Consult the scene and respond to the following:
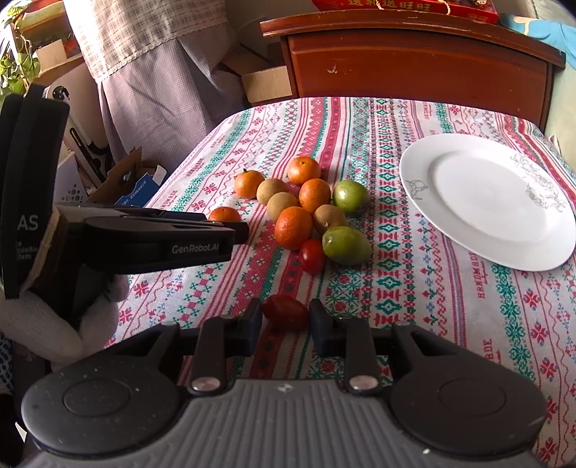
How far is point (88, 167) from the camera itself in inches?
23.78

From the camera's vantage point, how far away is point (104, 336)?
0.11m

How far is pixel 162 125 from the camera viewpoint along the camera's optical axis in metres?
0.52

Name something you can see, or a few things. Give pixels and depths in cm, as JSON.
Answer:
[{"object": "plate", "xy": [425, 169], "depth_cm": 23.6}, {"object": "red tomato", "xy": [286, 311], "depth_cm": 14.9}]

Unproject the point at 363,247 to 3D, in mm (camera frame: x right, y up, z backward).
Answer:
(54, -3, -178)

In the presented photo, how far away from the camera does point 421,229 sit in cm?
19.5

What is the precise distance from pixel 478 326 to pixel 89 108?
2.877 feet

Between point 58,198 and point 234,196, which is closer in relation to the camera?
point 234,196

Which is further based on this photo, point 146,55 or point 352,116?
point 146,55

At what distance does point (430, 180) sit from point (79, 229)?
27.3 cm

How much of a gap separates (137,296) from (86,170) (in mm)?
650

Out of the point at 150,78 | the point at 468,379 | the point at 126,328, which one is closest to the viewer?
the point at 468,379

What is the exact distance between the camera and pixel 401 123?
0.32 meters

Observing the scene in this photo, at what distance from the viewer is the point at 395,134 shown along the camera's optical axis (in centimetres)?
29.9

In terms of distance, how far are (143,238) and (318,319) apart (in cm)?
8.2

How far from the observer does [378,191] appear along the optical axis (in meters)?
0.24

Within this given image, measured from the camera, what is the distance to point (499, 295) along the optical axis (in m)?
0.14

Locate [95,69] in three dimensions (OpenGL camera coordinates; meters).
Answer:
(-0.449, 0.411, -0.417)
